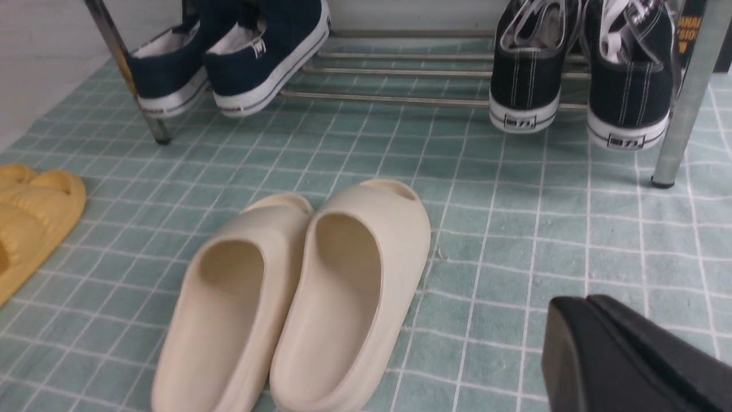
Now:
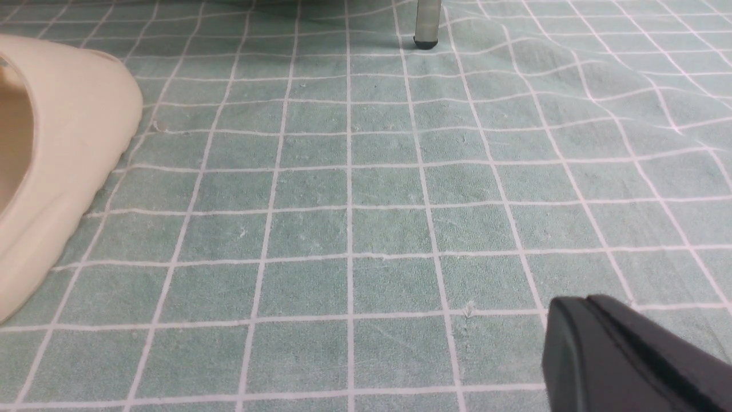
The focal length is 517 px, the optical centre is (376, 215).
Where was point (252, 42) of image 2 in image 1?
[507, 168]
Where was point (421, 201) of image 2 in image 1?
hidden
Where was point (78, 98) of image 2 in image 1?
[401, 250]
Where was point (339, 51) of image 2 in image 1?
[581, 184]
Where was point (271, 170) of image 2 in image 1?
[523, 309]
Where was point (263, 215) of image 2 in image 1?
[518, 352]
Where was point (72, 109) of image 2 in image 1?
[398, 260]
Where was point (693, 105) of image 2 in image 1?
out of view
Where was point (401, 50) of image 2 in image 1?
[638, 188]
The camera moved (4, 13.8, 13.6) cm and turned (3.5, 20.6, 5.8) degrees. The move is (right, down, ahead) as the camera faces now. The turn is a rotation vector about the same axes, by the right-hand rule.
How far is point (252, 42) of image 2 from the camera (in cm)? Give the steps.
Same point in image 1: (507, 168)
Lens distortion: small
Corrected for the turn = (507, 168) rotated by (-3.5, -20.6, -5.8) degrees = (315, 197)
Shift in y = 197 - 42 = 155 px
Pixels from centre = 197 - 215 = -18 px
Depth = (focal length * move down - pixels from centre * move ahead) / shift = (517 * 13.8 - (-18) * 13.6) / 155 = (7134.6 - (-244.8)) / 155 = 7379.4 / 155 = 47.6 cm
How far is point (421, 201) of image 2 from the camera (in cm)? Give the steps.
Same point in image 1: hidden, so can't triangulate
Estimated depth: about 32.0 cm
